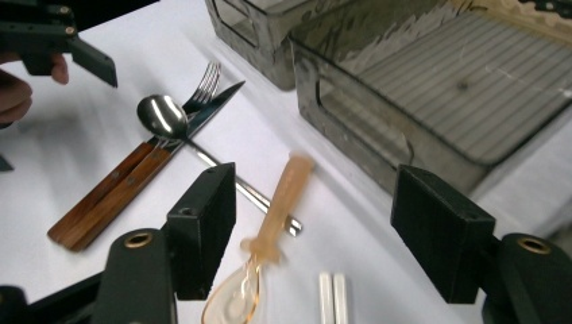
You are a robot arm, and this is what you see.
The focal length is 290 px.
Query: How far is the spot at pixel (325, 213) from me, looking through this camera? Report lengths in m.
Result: Approximately 0.202 m.
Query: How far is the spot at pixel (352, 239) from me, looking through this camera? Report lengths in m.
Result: Approximately 0.189 m.
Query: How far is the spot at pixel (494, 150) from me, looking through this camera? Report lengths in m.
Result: Approximately 0.216 m.
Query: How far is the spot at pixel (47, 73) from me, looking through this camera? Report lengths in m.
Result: Approximately 0.233 m.
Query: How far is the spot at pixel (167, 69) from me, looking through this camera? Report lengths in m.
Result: Approximately 0.331 m.
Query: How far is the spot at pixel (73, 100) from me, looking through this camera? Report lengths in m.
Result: Approximately 0.319 m.
